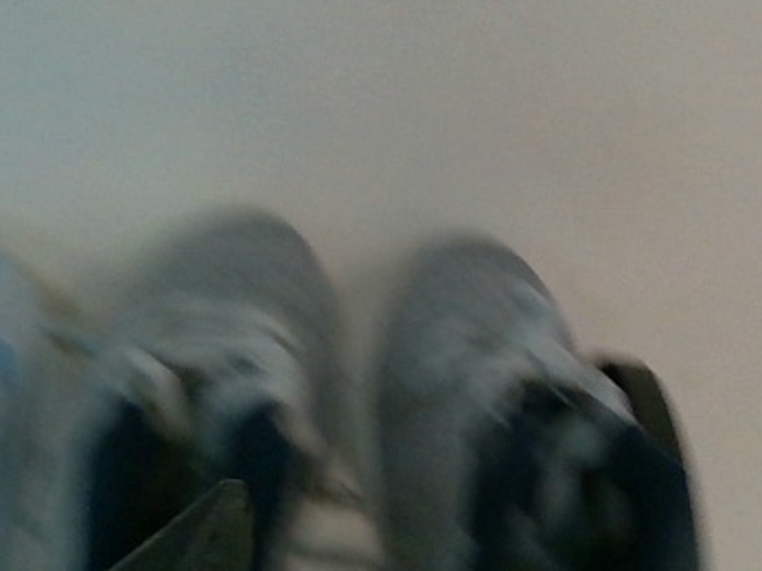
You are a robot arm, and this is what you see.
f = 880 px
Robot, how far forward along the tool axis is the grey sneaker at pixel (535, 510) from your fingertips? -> Approx. 3.7 inches.
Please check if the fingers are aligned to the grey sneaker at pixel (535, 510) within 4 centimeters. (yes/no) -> no
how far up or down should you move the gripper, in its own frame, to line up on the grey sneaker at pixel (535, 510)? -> Down 3.3 inches.
